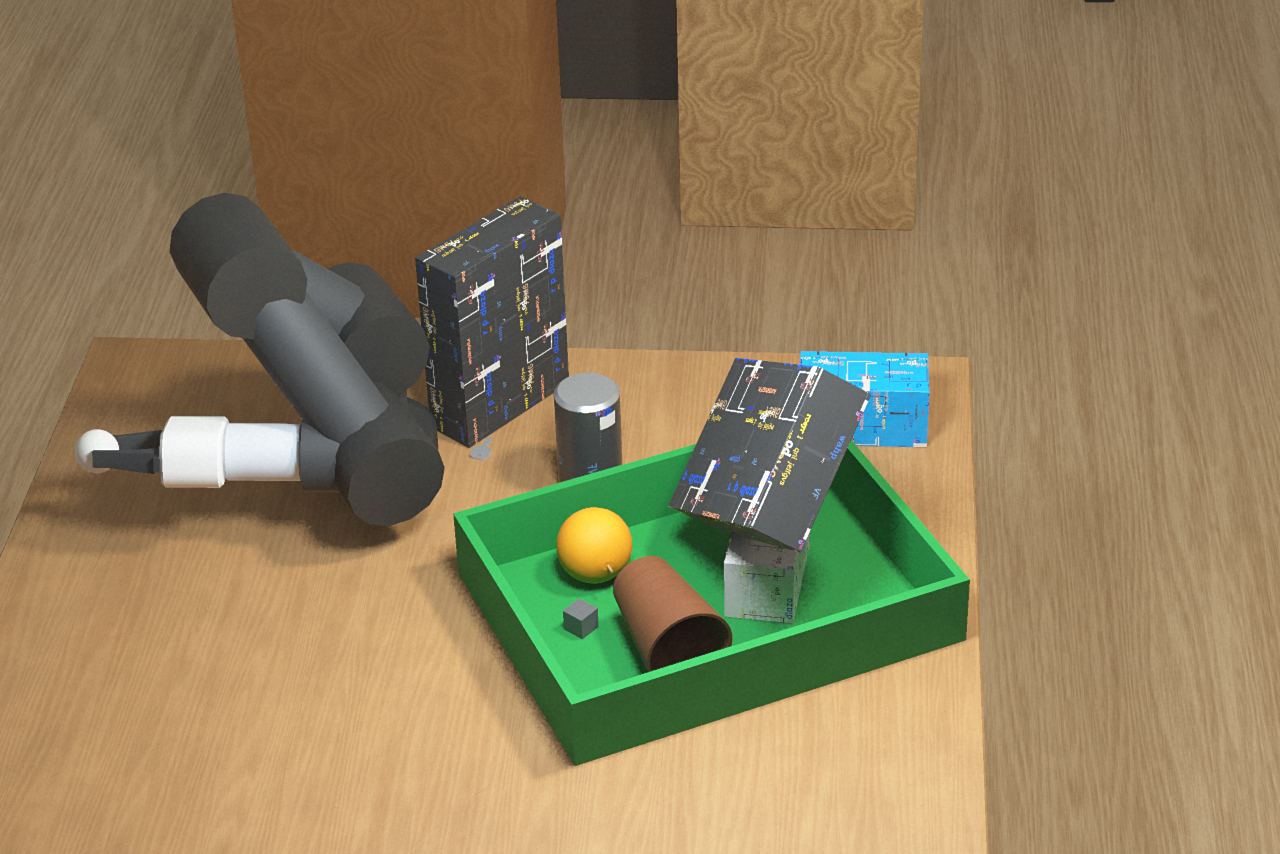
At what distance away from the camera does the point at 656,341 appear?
4027 millimetres

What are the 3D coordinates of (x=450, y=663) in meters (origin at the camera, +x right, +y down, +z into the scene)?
(-0.178, 0.223, 2.489)

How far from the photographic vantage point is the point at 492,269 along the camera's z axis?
2670mm

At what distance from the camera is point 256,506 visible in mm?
2689

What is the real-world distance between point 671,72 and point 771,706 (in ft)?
7.623

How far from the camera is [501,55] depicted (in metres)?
3.805

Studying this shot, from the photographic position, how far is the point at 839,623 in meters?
2.412

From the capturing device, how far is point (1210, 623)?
347.2cm

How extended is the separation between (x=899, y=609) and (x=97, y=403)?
937 mm

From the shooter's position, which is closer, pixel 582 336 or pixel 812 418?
pixel 812 418

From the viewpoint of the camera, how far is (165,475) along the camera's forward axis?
2.556 m

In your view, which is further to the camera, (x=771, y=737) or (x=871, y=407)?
(x=871, y=407)

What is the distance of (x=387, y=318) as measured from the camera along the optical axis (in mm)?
2598

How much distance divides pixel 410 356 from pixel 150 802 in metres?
0.536

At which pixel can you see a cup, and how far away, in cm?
[667, 614], 240.8 cm

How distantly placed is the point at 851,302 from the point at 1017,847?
1177 mm

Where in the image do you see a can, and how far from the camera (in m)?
(587,425), 2.614 m

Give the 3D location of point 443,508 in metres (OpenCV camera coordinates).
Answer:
(-0.199, 0.083, 2.678)
